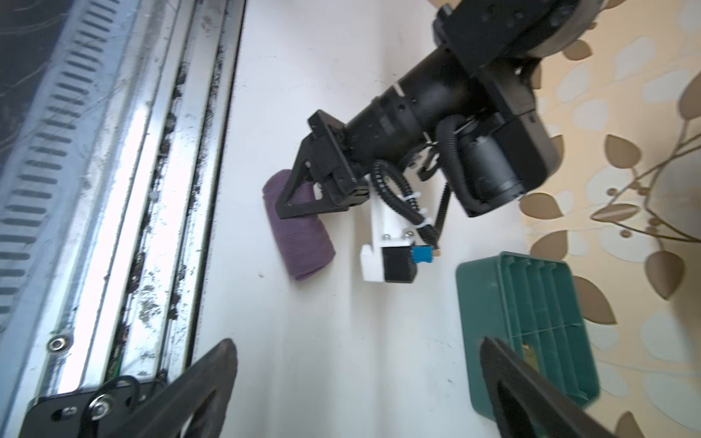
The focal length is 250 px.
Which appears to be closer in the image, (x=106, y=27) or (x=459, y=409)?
(x=106, y=27)

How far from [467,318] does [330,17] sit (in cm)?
52.3

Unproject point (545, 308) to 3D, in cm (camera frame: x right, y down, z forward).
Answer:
(34.8, 16.6, 45.9)

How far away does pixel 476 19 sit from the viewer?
13.8 cm

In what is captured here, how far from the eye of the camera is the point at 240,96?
11.44 inches

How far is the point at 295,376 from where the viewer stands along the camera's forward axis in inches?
9.81

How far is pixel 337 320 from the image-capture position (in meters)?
0.289

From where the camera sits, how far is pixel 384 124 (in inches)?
7.52

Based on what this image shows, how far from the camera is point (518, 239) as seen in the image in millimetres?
613

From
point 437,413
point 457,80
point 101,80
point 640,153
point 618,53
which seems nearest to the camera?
point 457,80

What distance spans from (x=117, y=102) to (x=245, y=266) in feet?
0.584

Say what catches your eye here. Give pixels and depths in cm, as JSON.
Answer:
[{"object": "purple sock", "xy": [303, 239], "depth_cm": 24.7}, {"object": "dark green divided tray", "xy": [477, 303], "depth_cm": 38.8}]

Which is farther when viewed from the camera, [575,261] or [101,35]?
[575,261]

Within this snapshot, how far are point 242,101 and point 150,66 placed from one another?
85 mm

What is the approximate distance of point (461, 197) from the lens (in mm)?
184

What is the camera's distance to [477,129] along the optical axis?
0.173 meters

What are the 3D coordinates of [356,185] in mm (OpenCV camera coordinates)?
(-2, -20, 192)

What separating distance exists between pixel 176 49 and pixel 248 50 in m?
0.080
